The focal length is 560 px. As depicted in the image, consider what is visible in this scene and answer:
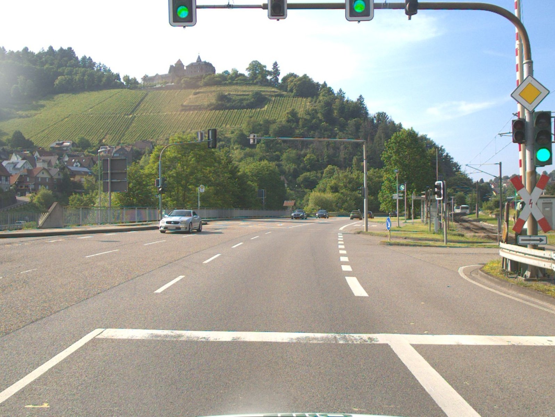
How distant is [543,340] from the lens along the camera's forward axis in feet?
22.5

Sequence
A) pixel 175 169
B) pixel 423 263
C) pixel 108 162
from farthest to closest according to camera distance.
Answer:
pixel 175 169 > pixel 108 162 > pixel 423 263

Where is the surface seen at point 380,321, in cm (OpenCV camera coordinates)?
(144, 150, 782)

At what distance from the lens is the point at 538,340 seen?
686 centimetres

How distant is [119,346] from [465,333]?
426cm

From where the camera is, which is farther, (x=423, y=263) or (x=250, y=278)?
(x=423, y=263)

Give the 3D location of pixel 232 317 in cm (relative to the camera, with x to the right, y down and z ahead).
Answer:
(-63, 146, 791)

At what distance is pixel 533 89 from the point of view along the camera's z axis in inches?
493

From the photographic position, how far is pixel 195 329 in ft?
23.3

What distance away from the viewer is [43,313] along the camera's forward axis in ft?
26.0

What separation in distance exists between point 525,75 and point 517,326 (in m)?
6.03

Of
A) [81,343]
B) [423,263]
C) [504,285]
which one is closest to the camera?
[81,343]

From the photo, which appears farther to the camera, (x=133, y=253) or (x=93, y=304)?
(x=133, y=253)

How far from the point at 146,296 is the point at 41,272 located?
4129 millimetres

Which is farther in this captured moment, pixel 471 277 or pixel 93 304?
pixel 471 277

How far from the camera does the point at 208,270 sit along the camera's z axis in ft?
45.3

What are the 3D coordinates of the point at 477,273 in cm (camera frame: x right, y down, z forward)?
(524, 162, 1466)

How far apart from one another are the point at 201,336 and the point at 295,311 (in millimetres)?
2073

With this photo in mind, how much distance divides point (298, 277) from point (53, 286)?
17.1 feet

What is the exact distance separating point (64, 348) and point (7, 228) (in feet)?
83.6

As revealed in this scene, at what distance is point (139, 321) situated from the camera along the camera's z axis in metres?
7.48

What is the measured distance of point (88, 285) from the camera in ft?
34.8

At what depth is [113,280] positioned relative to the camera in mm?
11345
